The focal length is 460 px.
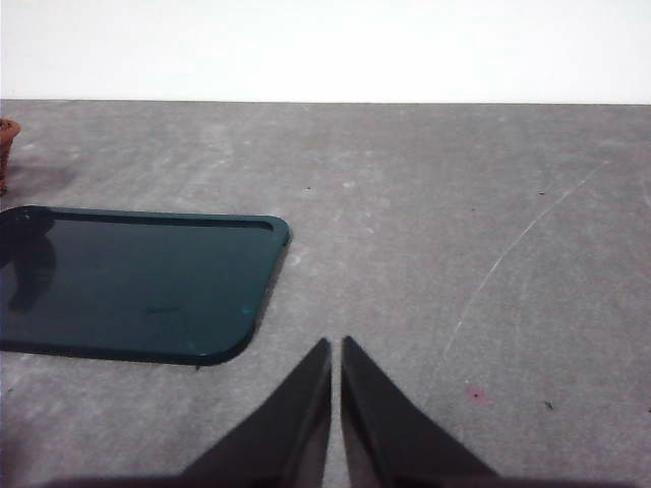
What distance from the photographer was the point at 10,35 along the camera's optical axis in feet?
2.249

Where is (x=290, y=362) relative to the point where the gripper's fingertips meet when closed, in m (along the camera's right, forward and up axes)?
(-0.026, 0.147, -0.041)

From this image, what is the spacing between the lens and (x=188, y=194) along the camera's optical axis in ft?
1.485

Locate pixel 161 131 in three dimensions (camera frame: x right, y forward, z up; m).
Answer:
(-0.226, 0.604, 0.146)

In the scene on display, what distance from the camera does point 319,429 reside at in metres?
0.096

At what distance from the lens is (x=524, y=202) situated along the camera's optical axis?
0.423m

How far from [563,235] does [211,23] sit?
0.542 m

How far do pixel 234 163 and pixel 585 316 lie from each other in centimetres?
37.6

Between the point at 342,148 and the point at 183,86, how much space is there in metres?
0.313

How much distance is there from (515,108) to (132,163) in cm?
51.1

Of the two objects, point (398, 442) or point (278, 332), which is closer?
point (398, 442)

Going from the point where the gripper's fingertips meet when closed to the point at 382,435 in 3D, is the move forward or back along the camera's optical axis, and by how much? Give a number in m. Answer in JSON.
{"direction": "back", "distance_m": 0.047}

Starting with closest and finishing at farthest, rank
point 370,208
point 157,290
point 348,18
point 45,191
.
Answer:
point 157,290 < point 370,208 < point 45,191 < point 348,18

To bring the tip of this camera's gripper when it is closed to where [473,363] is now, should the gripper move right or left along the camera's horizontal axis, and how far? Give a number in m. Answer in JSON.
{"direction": "right", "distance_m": 0.080}

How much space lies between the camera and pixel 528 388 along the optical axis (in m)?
0.251

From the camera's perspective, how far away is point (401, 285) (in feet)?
1.077

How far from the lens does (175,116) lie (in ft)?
2.152

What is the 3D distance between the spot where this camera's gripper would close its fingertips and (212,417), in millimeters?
148

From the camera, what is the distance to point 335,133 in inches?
23.06

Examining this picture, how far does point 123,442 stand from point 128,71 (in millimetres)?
625

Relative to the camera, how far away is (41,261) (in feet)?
1.170

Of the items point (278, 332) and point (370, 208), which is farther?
point (370, 208)

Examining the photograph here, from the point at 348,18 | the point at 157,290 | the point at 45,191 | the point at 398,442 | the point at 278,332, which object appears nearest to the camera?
the point at 398,442

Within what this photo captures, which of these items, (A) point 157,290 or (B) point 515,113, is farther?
(B) point 515,113

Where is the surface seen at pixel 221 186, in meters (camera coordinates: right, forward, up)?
(-0.114, 0.466, 0.057)

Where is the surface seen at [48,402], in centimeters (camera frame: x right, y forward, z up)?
(-15.6, 25.1, -8.7)

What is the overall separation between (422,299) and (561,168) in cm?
27.0
